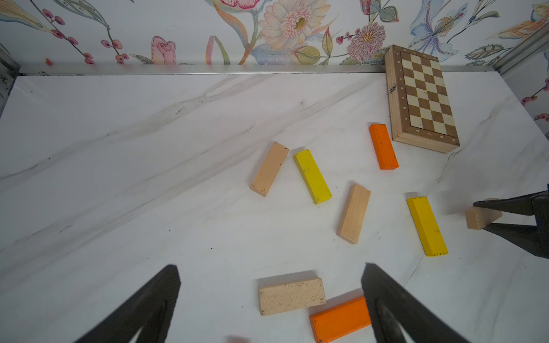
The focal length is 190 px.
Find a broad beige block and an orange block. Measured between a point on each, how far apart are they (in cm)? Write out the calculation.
Broad beige block: pixel (351, 222), depth ≈ 30.3 cm
Orange block: pixel (387, 161), depth ≈ 35.6 cm
Offset across the image ≈ 12.7 cm
Depth offset = 35.6 - 30.3 = 5.3 cm
Straight-line distance = √(offset across the image² + depth offset²) = √(12.7² + 5.3²) = 13.8 cm
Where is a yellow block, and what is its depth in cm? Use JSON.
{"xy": [431, 238], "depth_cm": 30.9}
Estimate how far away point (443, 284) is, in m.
0.300
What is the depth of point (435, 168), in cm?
38.2
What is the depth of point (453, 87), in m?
0.484
